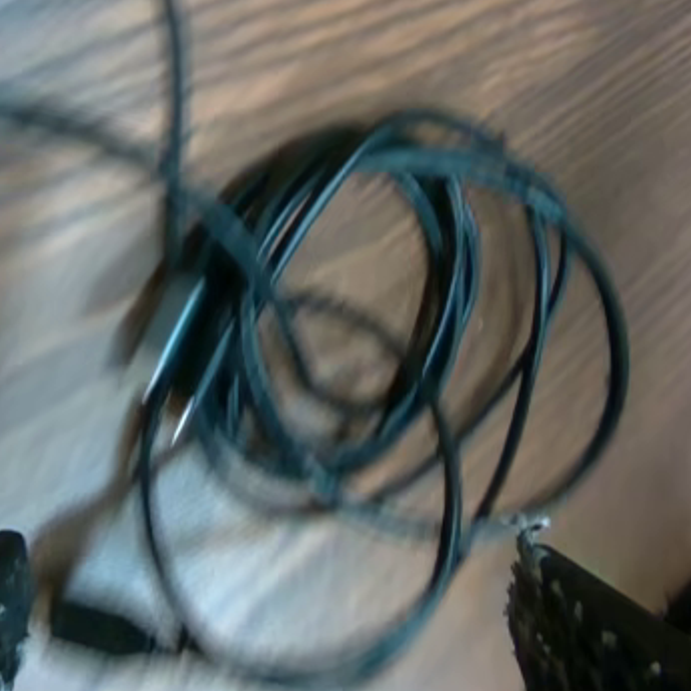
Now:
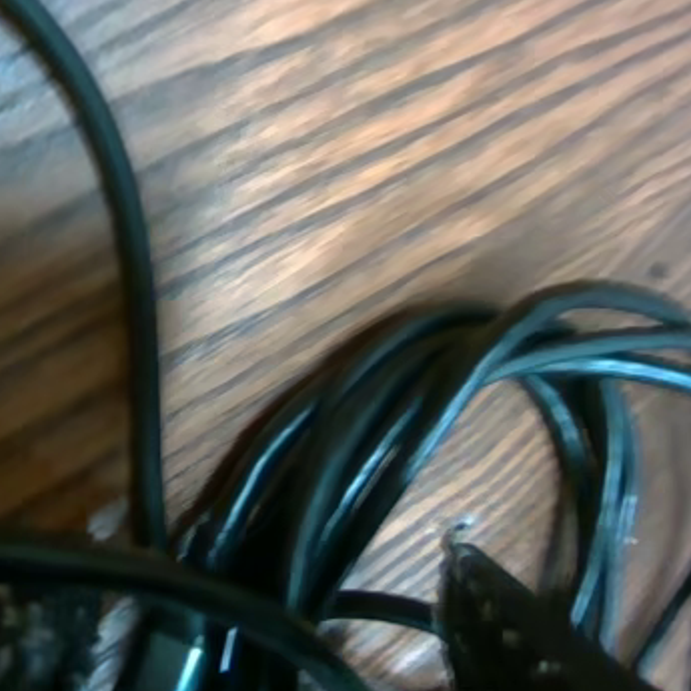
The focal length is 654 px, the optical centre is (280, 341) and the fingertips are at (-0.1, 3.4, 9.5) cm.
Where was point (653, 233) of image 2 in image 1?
[500, 109]
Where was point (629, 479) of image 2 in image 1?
[474, 271]
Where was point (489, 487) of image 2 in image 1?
[385, 262]
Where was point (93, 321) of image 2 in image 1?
[151, 94]
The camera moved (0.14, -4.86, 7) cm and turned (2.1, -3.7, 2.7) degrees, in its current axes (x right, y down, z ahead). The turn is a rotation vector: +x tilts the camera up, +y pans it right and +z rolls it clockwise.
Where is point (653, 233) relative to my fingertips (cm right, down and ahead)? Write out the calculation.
In image 1: (500, 109)
Lens distortion: small
Without the rotation = (500, 109) rotated by (-2.1, 3.7, -2.7) degrees = (534, 119)
Parallax in x = 534 - 653 = -119 px
Pixels from centre = 534 - 280 = 254 px
Depth = (focal length * move right - pixels from centre * move ahead) / parallax = (654 * 0.14 - 254 * 7) / (-119) = (91.56 - 1778) / (-119) = -1686.44 / (-119) = 14.2 cm
Right of the camera = (x - centre x) * depth / focal length = (653 - 280) * 14.2 / 654 = 8.1 cm
Down from the camera = (y - centre y) * depth / focal length = (233 - 341) * 14.2 / 654 = -2.3 cm
Offset = (right, down, depth) - fingertips = (8.1, -2.3, 14.2) - (-0.1, 3.4, 9.5) = (8.2, -5.7, 4.7) cm
Between the fingers? no
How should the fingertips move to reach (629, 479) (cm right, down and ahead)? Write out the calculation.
In image 1: (474, 271)
Lens distortion: small
Without the rotation = (474, 271) rotated by (-2.1, 3.7, -2.7) degrees = (517, 284)
Parallax in y = 284 - 479 = -195 px
Pixels from centre = 284 - 341 = -57 px
Depth = (focal length * move down - pixels from centre * move ahead) / parallax = (654 * (-4.86) - (-57) * 7) / (-195) = (-3178.44 - (-399)) / (-195) = -2779.44 / (-195) = 14.3 cm
Right of the camera = (x - centre x) * depth / focal length = (629 - 280) * 14.3 / 654 = 7.6 cm
Down from the camera = (y - centre y) * depth / focal length = (479 - 341) * 14.3 / 654 = 3.0 cm
Offset = (right, down, depth) - fingertips = (7.6, 3.0, 14.3) - (-0.1, 3.4, 9.5) = (7.7, -0.4, 4.8) cm
Between the fingers? no
